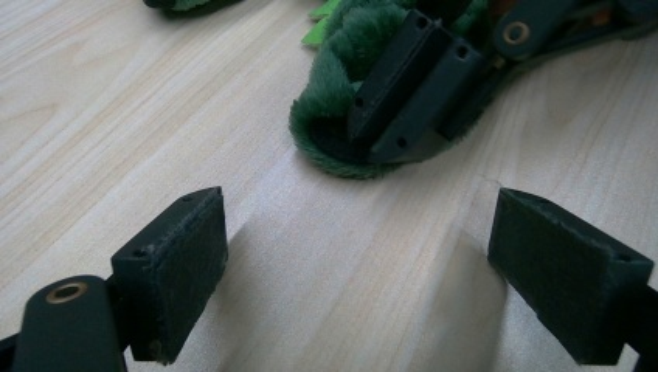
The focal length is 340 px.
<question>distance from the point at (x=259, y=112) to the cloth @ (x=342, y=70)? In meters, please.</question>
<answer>0.046 meters.</answer>
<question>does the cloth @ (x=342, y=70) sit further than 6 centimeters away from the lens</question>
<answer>Yes.</answer>
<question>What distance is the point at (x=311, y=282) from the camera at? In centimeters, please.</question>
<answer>10.0 centimeters.</answer>
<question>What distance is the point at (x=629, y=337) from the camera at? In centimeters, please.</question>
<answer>5.6 centimeters.</answer>
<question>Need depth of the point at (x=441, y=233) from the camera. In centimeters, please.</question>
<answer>10.7 centimeters.</answer>
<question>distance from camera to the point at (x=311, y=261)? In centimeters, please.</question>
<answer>10.3 centimeters.</answer>
